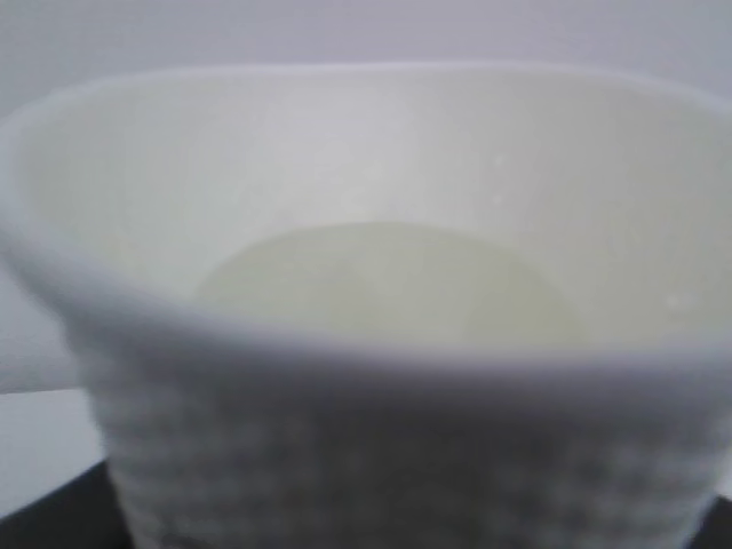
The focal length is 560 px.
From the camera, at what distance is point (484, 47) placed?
0.232 meters

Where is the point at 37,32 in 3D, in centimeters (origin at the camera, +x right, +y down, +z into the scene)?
(-12.3, -8.3, 21.2)

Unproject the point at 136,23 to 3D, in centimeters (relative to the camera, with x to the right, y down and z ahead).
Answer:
(-8.6, -8.7, 21.4)

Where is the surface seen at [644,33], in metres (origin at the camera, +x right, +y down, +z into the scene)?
(0.116, -0.092, 0.236)

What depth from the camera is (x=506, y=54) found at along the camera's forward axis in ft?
0.769

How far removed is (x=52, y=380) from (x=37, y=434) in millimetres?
54

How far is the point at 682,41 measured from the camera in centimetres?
23.9

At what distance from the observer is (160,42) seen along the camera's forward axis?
21.8 centimetres

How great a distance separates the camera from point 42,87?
0.223m

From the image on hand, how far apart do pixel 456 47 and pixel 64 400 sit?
24.6 cm

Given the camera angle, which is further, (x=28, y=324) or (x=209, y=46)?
(x=28, y=324)

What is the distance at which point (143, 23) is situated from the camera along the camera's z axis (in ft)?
0.702

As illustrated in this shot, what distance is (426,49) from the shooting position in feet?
0.755

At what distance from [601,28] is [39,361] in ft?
1.035

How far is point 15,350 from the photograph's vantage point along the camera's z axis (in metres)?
0.295

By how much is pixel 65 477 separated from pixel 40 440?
0.029 metres

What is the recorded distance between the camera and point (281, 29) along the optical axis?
22.0cm
